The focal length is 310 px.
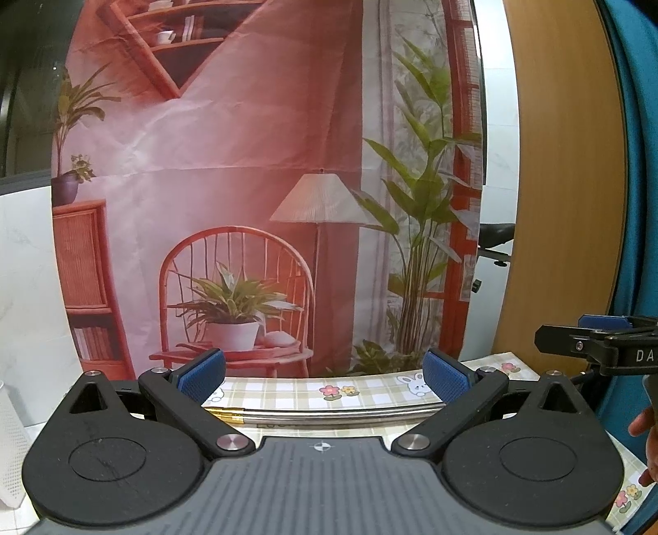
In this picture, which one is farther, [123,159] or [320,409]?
[123,159]

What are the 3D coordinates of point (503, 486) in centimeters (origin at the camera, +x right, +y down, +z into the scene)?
(3.4, 3.9, 4.1)

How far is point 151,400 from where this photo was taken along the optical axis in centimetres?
7.8

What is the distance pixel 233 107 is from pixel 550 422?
0.778 meters

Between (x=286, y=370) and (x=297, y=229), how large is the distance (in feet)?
1.301

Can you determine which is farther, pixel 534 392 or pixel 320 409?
pixel 320 409

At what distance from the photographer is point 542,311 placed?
661mm

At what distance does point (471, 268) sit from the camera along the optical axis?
2.880 feet

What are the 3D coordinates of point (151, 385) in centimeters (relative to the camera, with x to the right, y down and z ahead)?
(-5.4, 3.3, 8.2)

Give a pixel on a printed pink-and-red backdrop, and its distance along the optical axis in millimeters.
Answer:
(246, 144), 666 millimeters

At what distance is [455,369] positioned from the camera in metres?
0.106

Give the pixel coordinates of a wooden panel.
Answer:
(563,185)

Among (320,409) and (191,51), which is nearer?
(320,409)

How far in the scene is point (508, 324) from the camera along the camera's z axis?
2.454 feet

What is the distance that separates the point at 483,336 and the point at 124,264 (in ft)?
4.632

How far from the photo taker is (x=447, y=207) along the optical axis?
809 mm

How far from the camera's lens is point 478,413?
0.230 ft

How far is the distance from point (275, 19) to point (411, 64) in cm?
38.7

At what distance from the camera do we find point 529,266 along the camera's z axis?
677 millimetres
